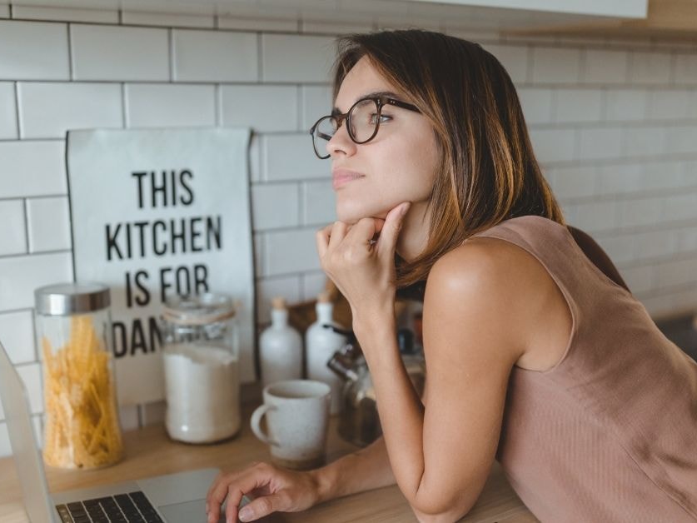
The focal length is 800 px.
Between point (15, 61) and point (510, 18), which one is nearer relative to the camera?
point (15, 61)

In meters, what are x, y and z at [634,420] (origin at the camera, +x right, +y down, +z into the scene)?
(0.33, 0.18, 0.94)

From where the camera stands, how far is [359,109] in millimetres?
1025

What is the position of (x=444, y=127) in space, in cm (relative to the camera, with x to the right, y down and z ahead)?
(12, -16, 99)

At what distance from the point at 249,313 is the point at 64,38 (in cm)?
56

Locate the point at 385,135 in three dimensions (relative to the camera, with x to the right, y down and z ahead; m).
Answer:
(0.05, -0.16, 1.00)

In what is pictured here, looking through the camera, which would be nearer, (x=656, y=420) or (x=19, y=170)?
(x=656, y=420)

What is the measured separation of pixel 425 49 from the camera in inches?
40.2

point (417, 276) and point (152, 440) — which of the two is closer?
point (417, 276)

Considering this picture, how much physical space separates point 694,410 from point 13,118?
3.31ft

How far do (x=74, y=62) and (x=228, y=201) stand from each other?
34 cm

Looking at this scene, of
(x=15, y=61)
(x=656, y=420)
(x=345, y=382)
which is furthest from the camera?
(x=345, y=382)

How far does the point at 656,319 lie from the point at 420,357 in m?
0.98

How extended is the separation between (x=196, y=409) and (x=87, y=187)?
390mm

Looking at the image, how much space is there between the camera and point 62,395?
1.14 metres

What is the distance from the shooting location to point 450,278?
896 mm

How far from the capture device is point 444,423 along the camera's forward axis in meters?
0.93

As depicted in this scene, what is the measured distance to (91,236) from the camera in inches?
49.4

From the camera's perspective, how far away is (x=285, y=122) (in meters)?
1.43

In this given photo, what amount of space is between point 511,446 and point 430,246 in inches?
10.6

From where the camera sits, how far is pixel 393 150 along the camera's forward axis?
39.5 inches

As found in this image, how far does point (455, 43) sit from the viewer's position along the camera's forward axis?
3.42 feet

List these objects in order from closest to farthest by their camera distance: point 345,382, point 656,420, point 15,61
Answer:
point 656,420 < point 15,61 < point 345,382
